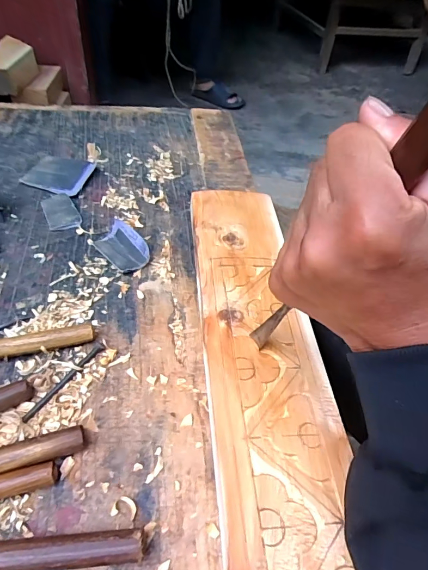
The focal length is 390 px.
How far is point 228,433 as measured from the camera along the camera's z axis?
0.922 ft

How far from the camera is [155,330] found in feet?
1.202

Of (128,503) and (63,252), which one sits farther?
(63,252)

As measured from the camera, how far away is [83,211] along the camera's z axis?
18.67 inches

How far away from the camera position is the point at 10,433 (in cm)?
28.8

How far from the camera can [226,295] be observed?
36.6cm

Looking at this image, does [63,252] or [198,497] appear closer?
[198,497]

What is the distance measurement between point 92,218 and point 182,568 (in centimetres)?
36.2

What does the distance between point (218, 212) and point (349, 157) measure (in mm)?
279

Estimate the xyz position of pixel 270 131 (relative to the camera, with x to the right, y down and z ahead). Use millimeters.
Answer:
(242, -658, 1680)

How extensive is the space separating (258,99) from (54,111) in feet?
4.787

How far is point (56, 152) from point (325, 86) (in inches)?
78.33

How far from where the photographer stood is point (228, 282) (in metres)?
0.377

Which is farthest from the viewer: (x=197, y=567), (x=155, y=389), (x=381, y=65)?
(x=381, y=65)

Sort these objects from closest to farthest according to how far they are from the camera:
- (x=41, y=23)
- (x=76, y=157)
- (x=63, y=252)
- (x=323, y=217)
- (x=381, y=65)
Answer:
(x=323, y=217) → (x=63, y=252) → (x=76, y=157) → (x=41, y=23) → (x=381, y=65)

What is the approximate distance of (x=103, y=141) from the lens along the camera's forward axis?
0.584 metres

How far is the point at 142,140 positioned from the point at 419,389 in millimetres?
536

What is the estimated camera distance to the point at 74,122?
0.617 meters

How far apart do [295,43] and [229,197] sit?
2.472m

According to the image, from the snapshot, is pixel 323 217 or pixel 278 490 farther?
pixel 278 490

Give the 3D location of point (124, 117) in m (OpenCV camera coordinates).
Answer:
(-0.145, -0.273, 0.637)

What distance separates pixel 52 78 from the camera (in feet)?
3.681

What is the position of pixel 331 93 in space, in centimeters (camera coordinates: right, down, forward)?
(61.5, -100.1, 204.2)
